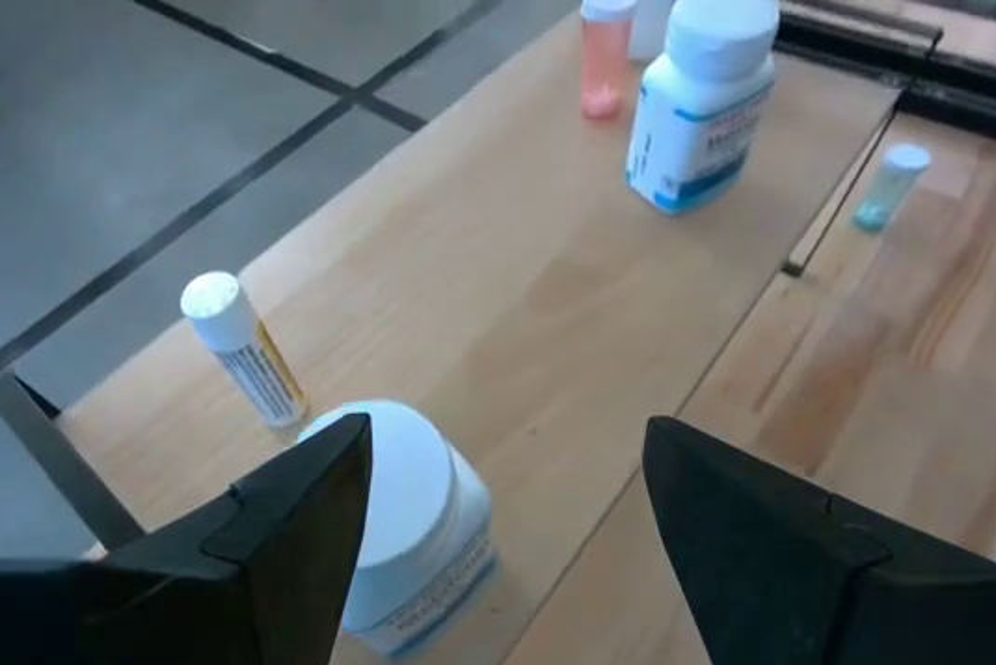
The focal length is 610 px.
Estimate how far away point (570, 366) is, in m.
0.240
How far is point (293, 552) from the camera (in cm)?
6.8
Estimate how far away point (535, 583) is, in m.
0.194
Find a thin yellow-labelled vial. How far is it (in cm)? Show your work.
Position in the image: (215, 304)
Edge pixels: (224, 363), (268, 335)
Apparent size = √((268 - 224)² + (363 - 335)²) = 52 px
Physical size ≈ 1.6 cm
Depth = focal length · physical size / apparent size = 610 · 1.6 / 52 = 18.8 cm
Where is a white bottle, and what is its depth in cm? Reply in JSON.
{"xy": [708, 82], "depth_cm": 23.4}
